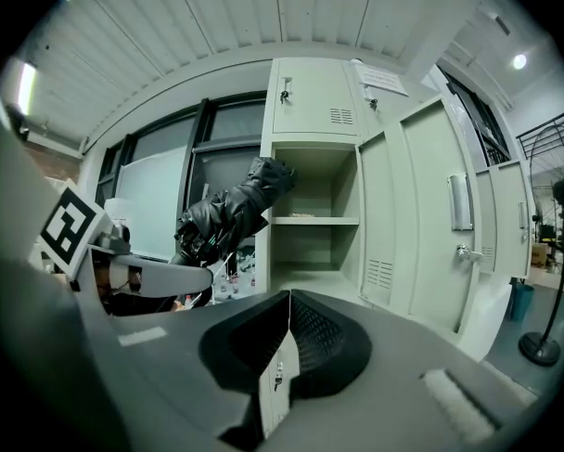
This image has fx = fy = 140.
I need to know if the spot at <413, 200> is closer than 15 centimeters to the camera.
no
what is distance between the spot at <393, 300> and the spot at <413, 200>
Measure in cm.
20.2
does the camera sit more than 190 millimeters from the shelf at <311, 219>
yes
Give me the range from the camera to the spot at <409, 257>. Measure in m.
0.197
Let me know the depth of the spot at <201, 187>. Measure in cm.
127.1
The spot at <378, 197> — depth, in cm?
28.3
